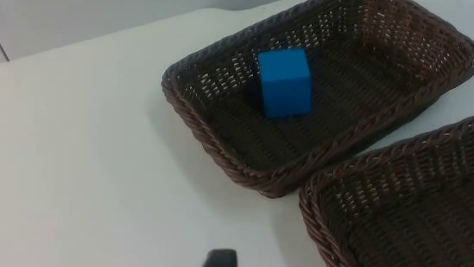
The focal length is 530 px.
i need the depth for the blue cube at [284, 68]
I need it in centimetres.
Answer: 53.4 centimetres.
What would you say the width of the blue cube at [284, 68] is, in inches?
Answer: 1.9 inches.
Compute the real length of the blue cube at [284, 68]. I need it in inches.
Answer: 2.6 inches.
